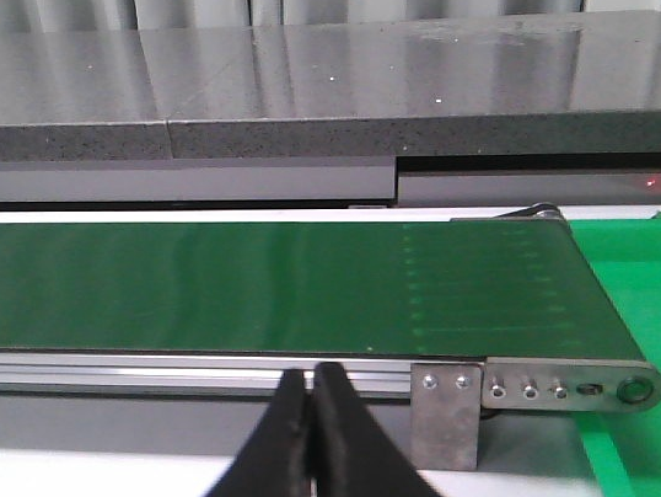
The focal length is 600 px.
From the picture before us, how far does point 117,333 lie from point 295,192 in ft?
1.080

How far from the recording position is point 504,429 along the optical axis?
0.347 metres

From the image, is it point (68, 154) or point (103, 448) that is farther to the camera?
point (68, 154)

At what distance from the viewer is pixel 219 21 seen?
114.0cm

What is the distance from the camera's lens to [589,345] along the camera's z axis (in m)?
0.298

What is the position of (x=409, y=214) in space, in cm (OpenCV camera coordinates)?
(7.8, -3.3, 60.1)

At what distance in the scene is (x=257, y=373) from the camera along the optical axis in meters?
0.305

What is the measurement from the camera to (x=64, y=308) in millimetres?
344

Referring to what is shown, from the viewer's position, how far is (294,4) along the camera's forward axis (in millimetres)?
1118

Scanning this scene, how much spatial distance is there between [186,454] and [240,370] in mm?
71

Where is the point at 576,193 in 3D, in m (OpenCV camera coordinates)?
(0.241, -0.054, 0.606)

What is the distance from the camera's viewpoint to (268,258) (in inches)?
15.27

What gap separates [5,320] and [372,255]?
218 mm

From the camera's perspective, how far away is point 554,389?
0.288 metres

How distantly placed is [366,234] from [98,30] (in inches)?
37.68

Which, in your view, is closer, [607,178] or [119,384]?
[119,384]

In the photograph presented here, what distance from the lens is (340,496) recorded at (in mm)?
73

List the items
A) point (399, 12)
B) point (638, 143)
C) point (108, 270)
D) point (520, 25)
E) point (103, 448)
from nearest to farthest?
point (103, 448)
point (108, 270)
point (638, 143)
point (520, 25)
point (399, 12)

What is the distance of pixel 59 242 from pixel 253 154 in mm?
224

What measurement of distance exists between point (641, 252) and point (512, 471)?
10.07 inches

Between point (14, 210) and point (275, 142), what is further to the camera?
point (14, 210)

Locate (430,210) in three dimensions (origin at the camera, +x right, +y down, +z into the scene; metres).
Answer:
(0.100, -0.038, 0.611)

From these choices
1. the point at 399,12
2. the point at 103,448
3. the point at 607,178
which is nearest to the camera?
the point at 103,448
